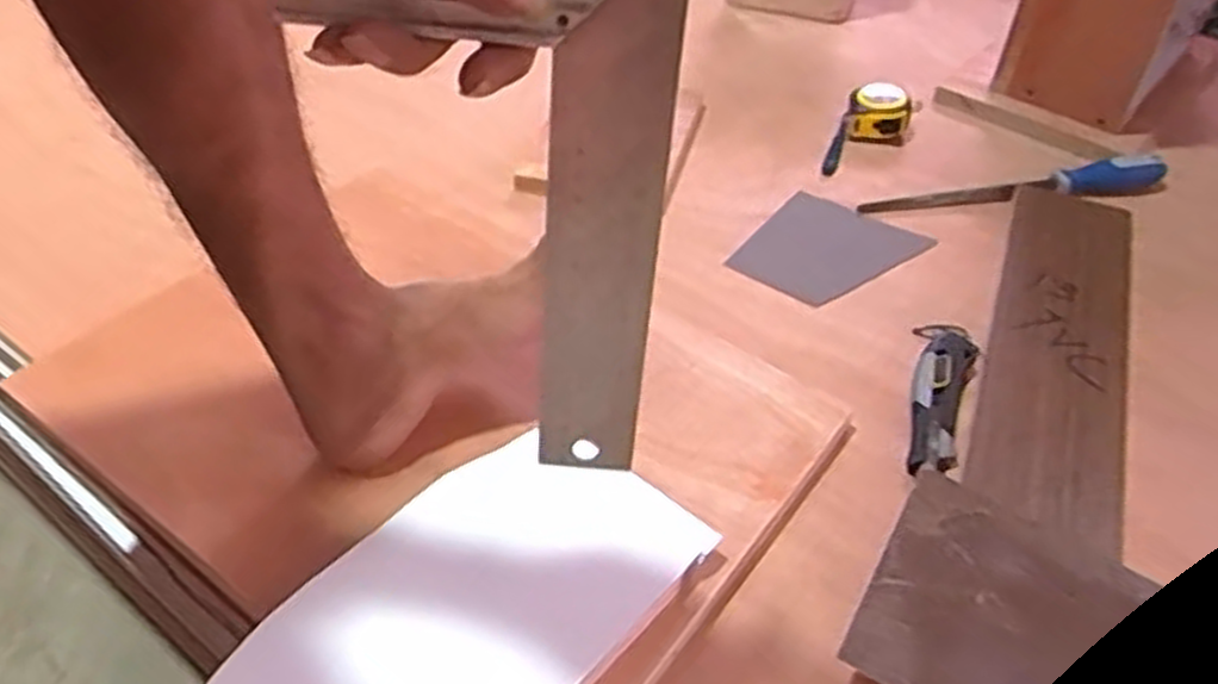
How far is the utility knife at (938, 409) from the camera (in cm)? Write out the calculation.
Edge pixels: (947, 324), (939, 471)
Real span across the view ≈ 11.0 cm
Span in the image = sqrt((947 - 939)^2 + (471 - 324)^2) = 147 px
Focal length ≈ 930 px
Depth = focal length * real span / span in the image = 930 * 11.0 / 147 = 69.6 cm
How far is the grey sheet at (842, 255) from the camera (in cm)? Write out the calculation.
Edge pixels: (724, 264), (936, 241)
Real span across the view ≈ 18.9 cm
Span in the image = sqrt((936 - 724)^2 + (264 - 241)^2) = 213 px
Depth = focal length * real span / span in the image = 930 * 18.9 / 213 = 82.5 cm
